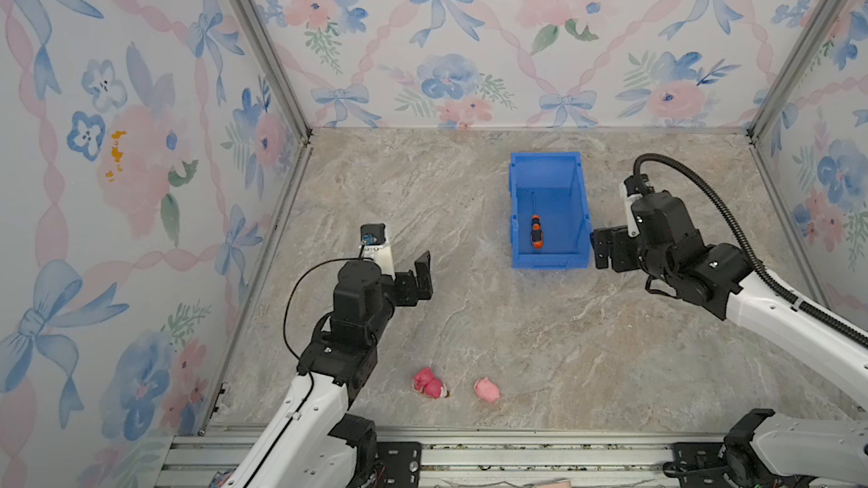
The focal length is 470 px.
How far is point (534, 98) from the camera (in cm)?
118.7
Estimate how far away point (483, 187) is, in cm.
111.4
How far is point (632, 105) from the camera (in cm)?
121.0
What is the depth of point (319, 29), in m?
1.036
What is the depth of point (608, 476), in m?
0.755
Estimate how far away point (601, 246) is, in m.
0.745
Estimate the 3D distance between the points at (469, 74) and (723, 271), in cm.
75.3
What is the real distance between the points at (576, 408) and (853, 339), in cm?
47.5
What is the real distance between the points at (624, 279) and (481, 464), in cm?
42.9
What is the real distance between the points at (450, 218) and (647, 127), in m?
0.587
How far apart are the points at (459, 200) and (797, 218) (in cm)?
78.7
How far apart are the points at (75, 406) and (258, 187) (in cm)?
53.5
